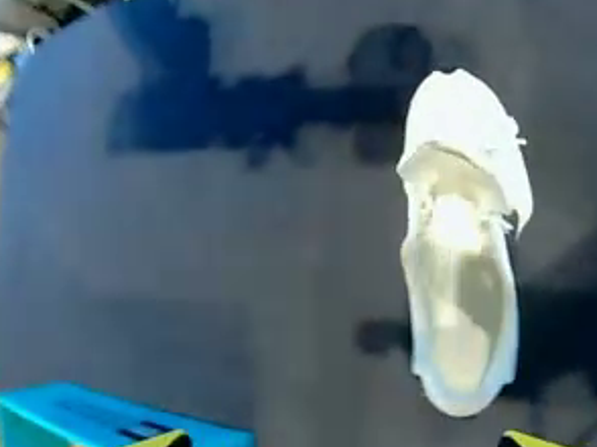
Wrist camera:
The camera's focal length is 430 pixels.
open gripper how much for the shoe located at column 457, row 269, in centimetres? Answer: Roughly 7.5 centimetres.
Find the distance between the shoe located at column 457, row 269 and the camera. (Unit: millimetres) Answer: It's 284 millimetres away.
